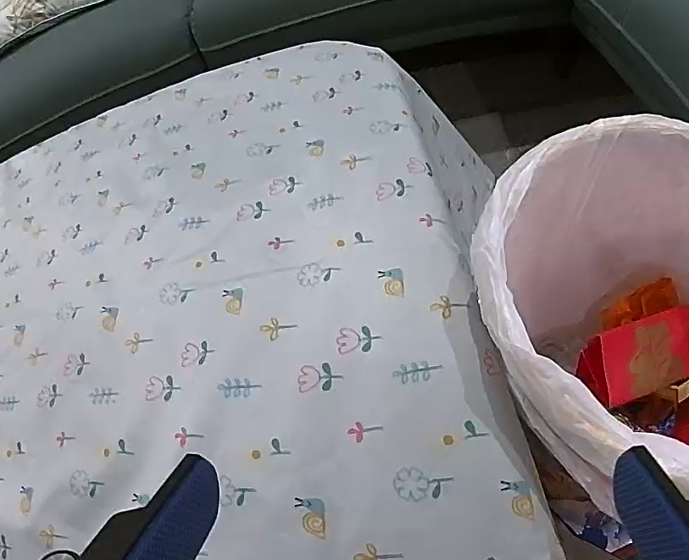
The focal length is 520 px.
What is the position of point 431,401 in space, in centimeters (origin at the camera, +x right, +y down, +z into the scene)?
(4.2, 6.0, 24.9)

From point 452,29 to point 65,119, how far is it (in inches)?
29.55

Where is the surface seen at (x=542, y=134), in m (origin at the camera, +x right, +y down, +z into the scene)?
(0.388, -0.296, 0.958)

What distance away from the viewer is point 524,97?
1.034m

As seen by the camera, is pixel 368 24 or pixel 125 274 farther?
pixel 368 24

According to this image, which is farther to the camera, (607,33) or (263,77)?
(607,33)

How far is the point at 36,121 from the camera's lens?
0.855 m

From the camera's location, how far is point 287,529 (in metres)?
0.229

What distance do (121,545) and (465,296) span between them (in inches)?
9.09

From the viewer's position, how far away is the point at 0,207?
470 millimetres

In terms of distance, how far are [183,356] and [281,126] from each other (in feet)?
0.670

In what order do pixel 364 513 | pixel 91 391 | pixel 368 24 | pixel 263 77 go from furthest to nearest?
pixel 368 24, pixel 263 77, pixel 91 391, pixel 364 513

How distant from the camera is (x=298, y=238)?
33.2cm

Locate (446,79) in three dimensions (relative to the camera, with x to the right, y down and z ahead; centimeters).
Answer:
(22.2, -46.2, 111.6)

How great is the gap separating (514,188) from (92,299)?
0.295 m

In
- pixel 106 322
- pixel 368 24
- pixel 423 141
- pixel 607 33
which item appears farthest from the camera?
pixel 368 24

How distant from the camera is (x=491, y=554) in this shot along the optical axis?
20.0 centimetres

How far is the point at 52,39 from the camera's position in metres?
0.861

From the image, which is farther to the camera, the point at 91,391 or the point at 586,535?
the point at 586,535

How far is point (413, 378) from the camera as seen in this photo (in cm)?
25.9

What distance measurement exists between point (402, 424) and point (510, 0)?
866 mm

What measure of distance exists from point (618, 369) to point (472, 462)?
159mm

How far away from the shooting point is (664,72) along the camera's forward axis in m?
0.565
